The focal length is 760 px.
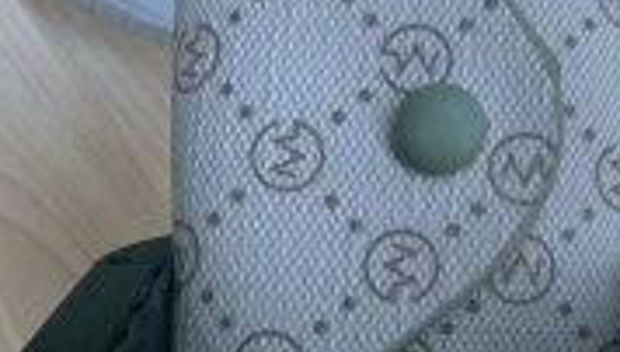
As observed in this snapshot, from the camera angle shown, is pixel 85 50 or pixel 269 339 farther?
pixel 85 50

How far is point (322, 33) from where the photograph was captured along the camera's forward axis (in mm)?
87

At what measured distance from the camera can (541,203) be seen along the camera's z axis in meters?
0.085

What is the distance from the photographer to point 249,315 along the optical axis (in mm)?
84

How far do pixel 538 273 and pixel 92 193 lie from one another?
163 millimetres

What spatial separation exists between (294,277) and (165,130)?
0.504ft

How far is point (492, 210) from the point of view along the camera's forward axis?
0.085 meters

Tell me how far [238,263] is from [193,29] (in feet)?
0.089

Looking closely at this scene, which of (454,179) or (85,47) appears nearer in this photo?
(454,179)

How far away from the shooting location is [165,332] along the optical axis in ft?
0.283

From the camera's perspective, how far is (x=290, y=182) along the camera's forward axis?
0.279 ft

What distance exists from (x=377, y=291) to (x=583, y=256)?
24 millimetres

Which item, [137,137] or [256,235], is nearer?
[256,235]

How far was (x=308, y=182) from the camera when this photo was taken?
0.085m

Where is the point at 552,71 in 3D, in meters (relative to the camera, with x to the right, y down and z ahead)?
(0.028, -0.012, 0.086)

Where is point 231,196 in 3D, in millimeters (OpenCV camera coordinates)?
(-9, 2, 85)

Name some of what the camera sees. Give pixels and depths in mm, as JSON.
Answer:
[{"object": "pouch", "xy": [405, 151], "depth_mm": 84}]

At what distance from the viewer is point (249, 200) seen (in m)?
0.085
